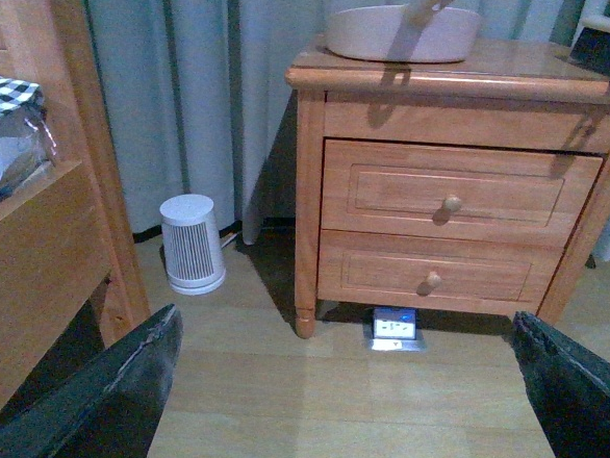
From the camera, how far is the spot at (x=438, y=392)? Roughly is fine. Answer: 69 centimeters, roughly.
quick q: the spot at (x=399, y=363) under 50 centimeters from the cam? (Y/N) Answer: N
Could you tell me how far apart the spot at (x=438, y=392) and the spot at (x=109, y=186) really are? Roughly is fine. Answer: Estimated: 60 centimeters.
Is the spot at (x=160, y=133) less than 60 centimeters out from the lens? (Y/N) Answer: N
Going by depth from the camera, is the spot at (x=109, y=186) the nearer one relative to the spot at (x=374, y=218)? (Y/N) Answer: Y
